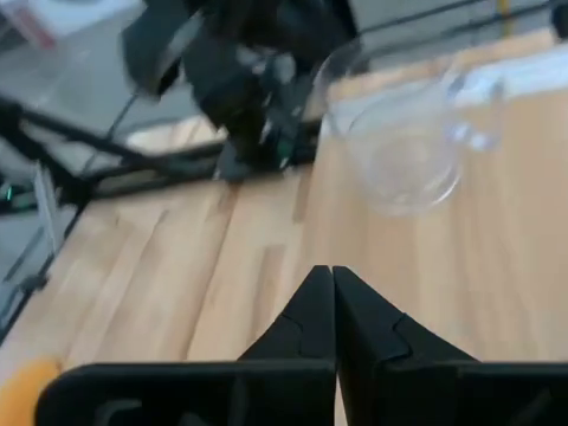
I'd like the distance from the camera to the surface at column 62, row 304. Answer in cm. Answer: 56.1 cm
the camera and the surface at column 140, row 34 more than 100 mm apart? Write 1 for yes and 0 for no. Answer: 1
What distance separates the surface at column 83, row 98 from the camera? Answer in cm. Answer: 324.5 cm
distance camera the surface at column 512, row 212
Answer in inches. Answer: 8.3 in
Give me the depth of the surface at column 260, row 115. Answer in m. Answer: 0.515 m
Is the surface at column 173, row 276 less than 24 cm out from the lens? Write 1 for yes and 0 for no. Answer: 0
